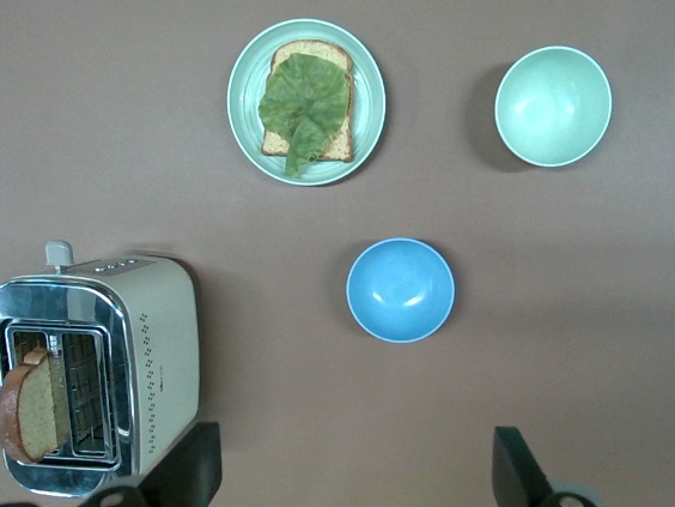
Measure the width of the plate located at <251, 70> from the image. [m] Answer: About 0.200 m.
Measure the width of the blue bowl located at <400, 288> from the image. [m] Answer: About 0.141 m.
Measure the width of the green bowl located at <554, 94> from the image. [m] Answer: About 0.133 m.
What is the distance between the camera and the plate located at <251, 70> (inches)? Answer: About 23.0 in from the camera.
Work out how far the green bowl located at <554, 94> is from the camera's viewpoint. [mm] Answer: It's roughly 577 mm from the lens.
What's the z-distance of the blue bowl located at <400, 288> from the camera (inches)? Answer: Estimated at 24.9 in.
